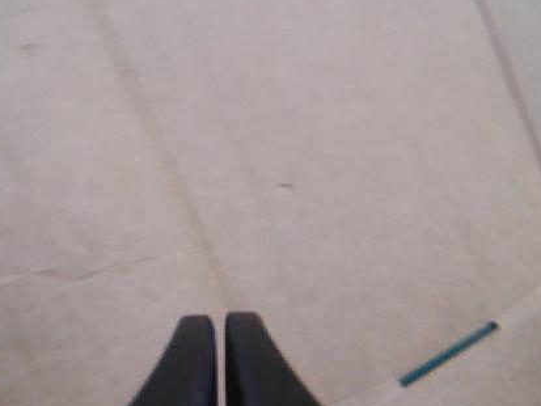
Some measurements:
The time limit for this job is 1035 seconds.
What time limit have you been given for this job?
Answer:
The time limit is 1035 seconds.
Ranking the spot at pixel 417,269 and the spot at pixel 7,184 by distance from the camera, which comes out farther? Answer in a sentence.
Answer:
That would be the spot at pixel 417,269.
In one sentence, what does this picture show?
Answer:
It shows my two dark gripper fingers at the bottom edge over a pale, creased surface, with a thin teal stick-like object at the lower right.
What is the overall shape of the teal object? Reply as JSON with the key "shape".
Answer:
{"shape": "long, thin and straight"}
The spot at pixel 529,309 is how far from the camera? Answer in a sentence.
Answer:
The spot at pixel 529,309 sits about 31.8 cm away.
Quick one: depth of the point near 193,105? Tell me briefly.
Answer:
Estimated at 24.4 cm.
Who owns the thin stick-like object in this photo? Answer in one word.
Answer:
Unknown
